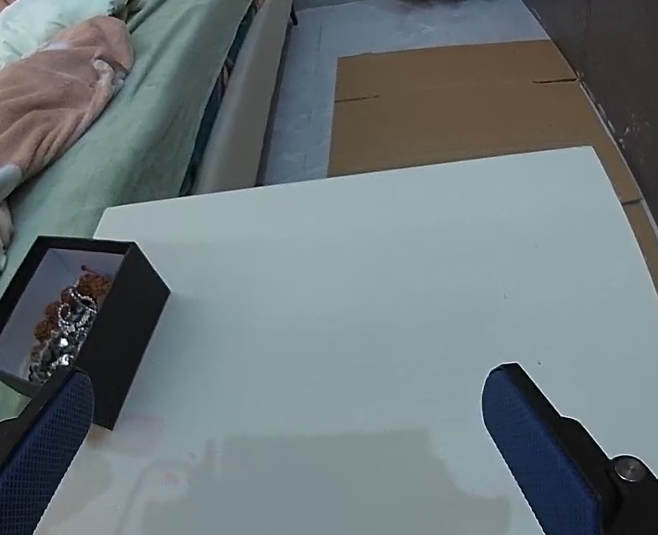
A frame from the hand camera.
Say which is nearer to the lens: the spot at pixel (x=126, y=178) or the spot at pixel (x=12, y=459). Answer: The spot at pixel (x=12, y=459).
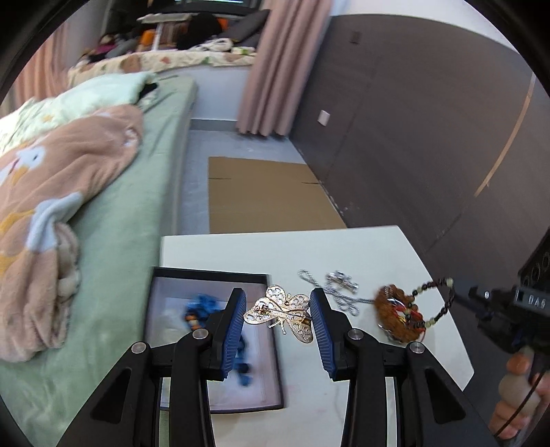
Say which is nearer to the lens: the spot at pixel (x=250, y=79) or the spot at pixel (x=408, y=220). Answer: The spot at pixel (x=408, y=220).
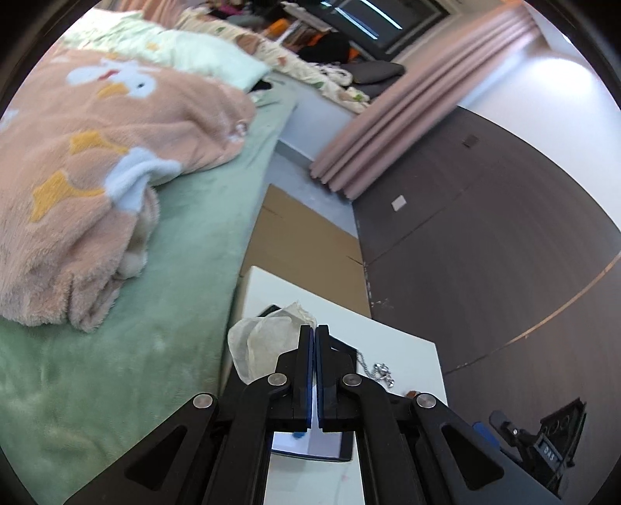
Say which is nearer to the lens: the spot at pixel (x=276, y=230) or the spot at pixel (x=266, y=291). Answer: The spot at pixel (x=266, y=291).
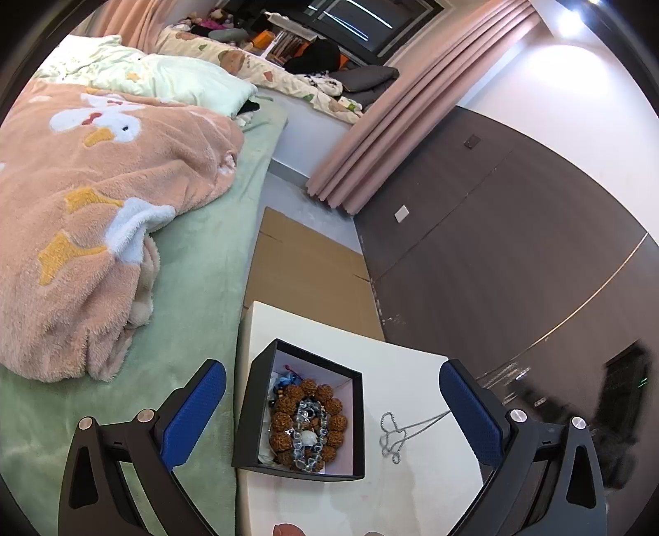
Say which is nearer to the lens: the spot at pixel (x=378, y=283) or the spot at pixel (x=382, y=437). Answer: The spot at pixel (x=382, y=437).
